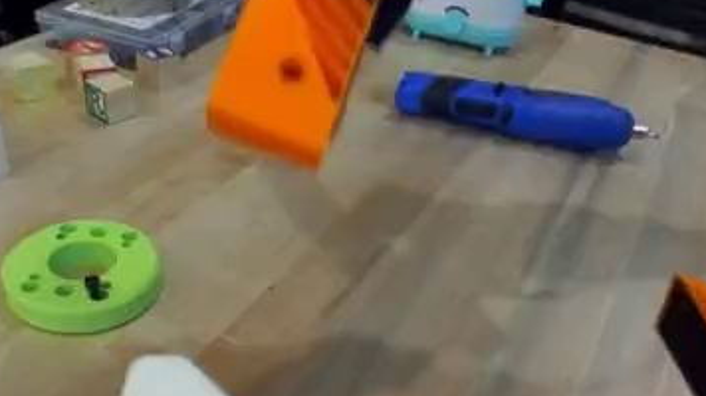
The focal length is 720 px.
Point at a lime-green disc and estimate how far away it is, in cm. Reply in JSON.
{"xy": [64, 301], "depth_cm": 39.1}
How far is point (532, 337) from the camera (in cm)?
42.9
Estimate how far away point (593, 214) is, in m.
0.548
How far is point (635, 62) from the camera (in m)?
0.825
